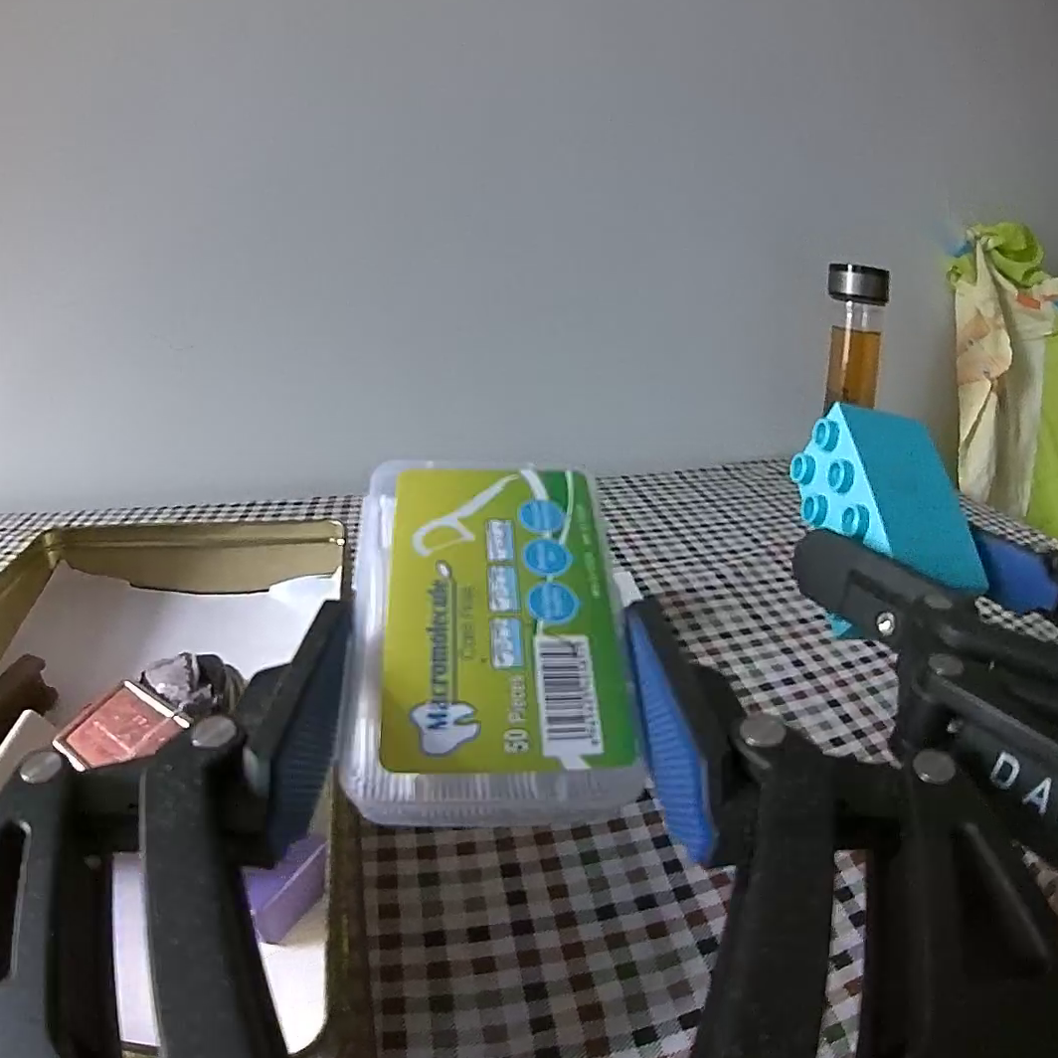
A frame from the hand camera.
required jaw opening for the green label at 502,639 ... 0.042 metres.
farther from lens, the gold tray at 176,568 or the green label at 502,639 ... The gold tray.
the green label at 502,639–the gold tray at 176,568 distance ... 0.287 metres.
